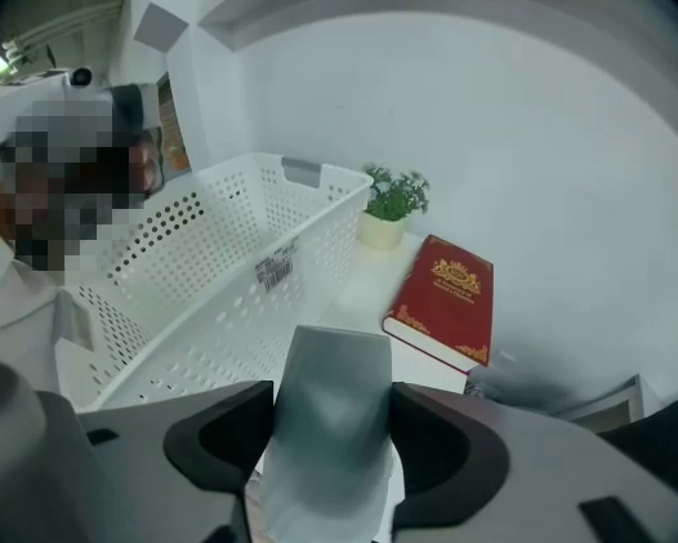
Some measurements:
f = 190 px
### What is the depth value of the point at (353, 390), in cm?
About 6.9 cm.

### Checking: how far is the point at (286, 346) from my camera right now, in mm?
Depth: 252 mm.

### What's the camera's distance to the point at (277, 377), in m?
Close to 0.252 m.

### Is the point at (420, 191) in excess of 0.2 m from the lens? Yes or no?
Yes

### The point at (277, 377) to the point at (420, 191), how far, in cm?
Roughly 46.1 cm in a straight line.

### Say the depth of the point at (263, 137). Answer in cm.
The point at (263, 137) sits about 79.2 cm away.

